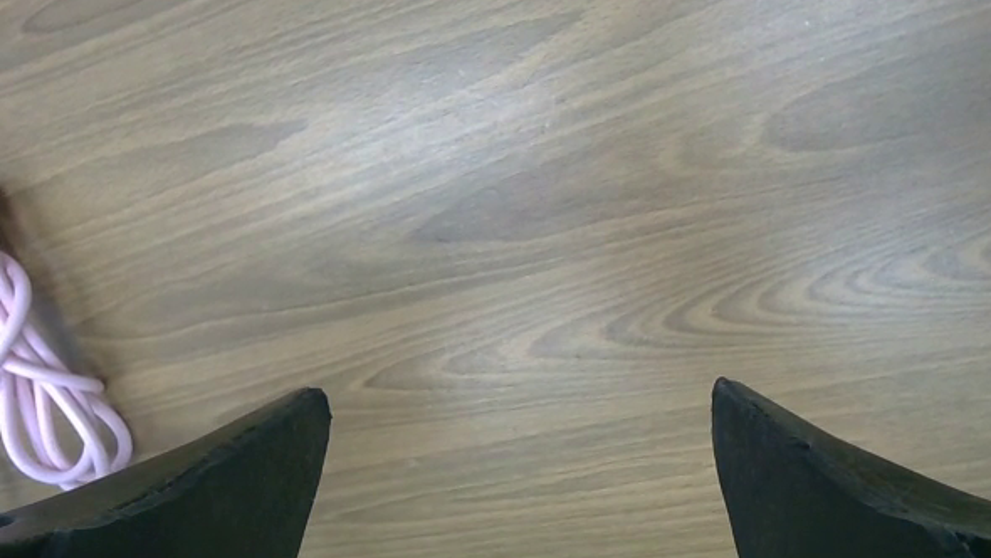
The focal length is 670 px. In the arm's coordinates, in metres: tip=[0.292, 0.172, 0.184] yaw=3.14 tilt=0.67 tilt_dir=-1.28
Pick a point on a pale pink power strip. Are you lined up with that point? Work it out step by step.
Pale pink power strip: at (39, 385)
Where the gripper would land if lowered vertically: (607, 276)
Error right in the picture ≈ -0.300 m
Error up in the picture ≈ -0.061 m
Picture right, in the arm's axes = (cos(yaw), sin(yaw)) = (cos(3.14), sin(3.14)) = (-1.000, 0.002)
Picture up, in the arm's axes = (-sin(yaw), cos(yaw)) = (-0.002, -1.000)
Move = error right × picture right + error up × picture up = -0.300 × (-1.000, 0.002) + (-0.061) × (-0.002, -1.000) = (0.300, 0.060) m
Target = tip + move = (0.292, 0.172) + (0.300, 0.060) = (0.592, 0.232) m
Length of the move = √(0.300² + 0.060²) = 0.306 m
Lined up (within 0.02 m)? 0.306 ≥ 0.02, so no
